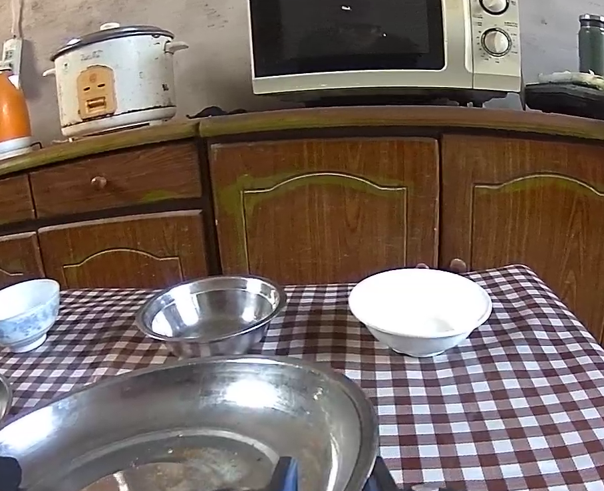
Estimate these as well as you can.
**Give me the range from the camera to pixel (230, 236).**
0.856 m

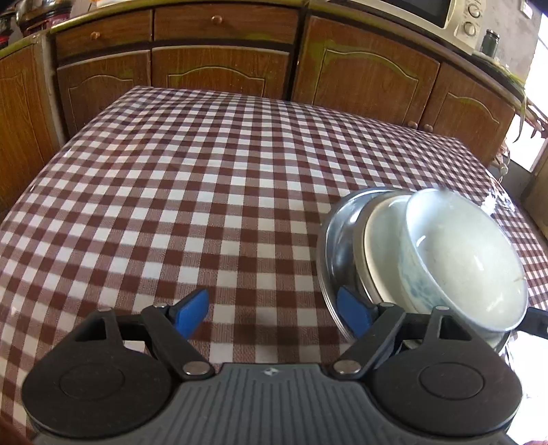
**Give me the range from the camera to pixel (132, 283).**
0.181 m

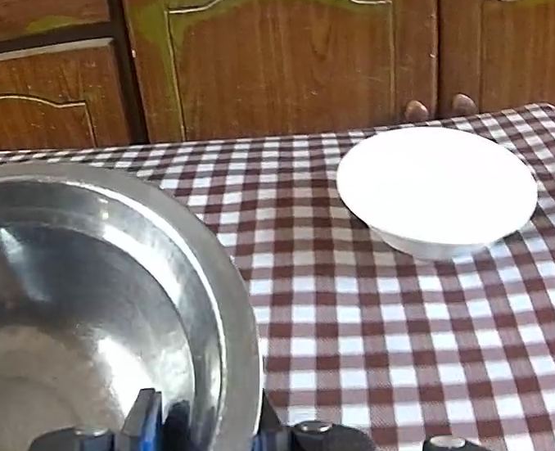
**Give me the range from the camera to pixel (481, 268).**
0.437 m

